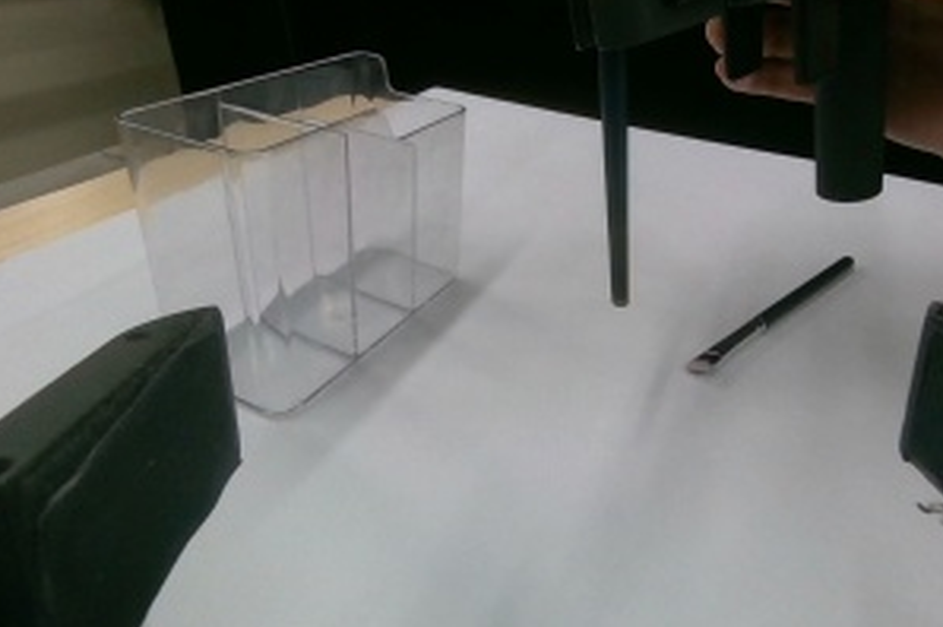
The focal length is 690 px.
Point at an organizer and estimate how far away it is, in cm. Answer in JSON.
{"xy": [295, 166], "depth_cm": 21.1}
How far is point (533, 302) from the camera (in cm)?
32.7
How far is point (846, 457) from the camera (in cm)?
24.9
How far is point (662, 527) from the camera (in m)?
0.22
